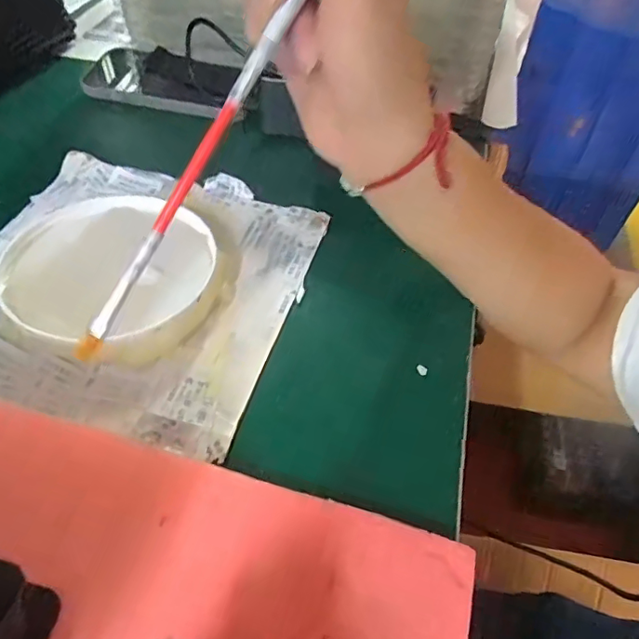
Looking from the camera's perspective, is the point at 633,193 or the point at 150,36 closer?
the point at 150,36

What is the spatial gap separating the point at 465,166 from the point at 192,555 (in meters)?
0.22

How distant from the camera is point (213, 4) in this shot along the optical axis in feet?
1.51

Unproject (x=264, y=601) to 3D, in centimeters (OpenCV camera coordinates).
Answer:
(-2.2, 11.1, 20.0)

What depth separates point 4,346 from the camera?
0.29 meters

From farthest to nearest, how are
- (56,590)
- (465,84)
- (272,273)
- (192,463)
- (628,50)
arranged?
(628,50)
(465,84)
(272,273)
(192,463)
(56,590)

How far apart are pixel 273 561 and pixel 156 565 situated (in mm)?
47

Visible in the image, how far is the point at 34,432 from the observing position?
9.49 inches

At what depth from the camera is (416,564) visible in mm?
209

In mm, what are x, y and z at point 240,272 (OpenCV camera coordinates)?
(-50, -30, 336)

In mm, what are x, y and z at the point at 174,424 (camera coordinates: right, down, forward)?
(-69, 51, 250)

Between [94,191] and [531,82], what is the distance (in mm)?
1225

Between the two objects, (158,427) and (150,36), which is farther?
(150,36)

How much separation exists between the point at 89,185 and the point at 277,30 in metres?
0.23

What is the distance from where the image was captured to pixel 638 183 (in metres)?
1.38

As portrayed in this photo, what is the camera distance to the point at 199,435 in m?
0.25

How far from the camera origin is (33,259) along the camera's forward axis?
300mm

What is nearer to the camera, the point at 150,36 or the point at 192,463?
the point at 192,463

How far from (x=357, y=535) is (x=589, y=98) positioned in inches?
52.84

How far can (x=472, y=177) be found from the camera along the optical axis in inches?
10.44

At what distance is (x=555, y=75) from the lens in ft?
4.02

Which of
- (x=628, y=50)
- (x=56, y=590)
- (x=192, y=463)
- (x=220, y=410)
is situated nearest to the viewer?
(x=56, y=590)

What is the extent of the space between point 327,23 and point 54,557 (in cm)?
23.7
